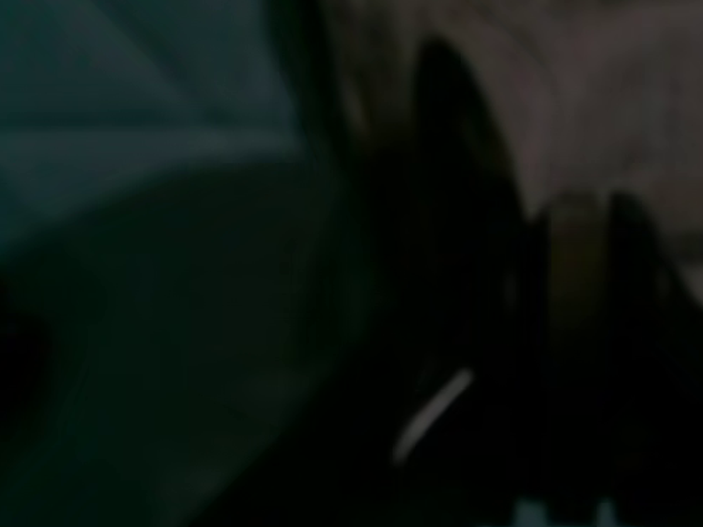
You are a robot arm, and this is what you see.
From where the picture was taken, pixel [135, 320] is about 0.150 meters away.
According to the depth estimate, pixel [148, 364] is 0.149 meters from the camera.
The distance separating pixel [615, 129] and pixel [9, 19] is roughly 0.109 meters.
